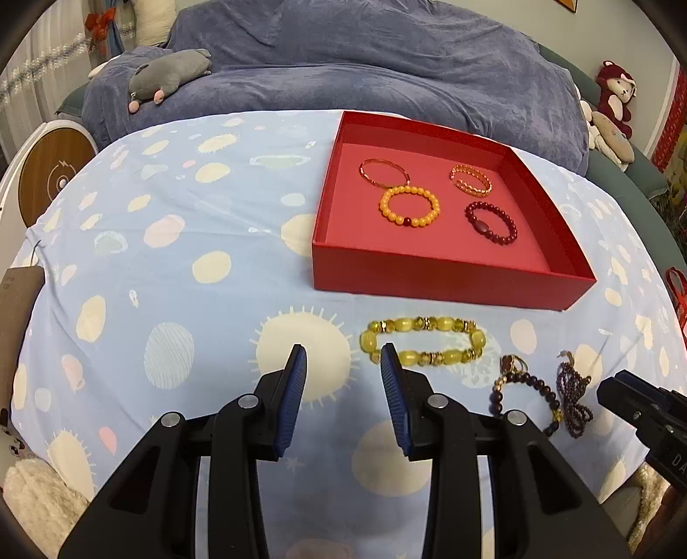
Please tell me the depth of pixel (205, 74) as seen from the camera. [mm] Digits only. 856
Which is the closer of the two, pixel (137, 430) or pixel (170, 416)? pixel (170, 416)
In this picture, how far from the camera is pixel (170, 305) (mm)? Digits only. 174
Depth estimate for pixel (167, 110), please. [mm] Digits only. 678
Of the two, pixel (247, 366) and pixel (159, 116), which one is farther back? pixel (159, 116)
How far does pixel (170, 305) sit from pixel (205, 74) (mm)? Digits only. 1298
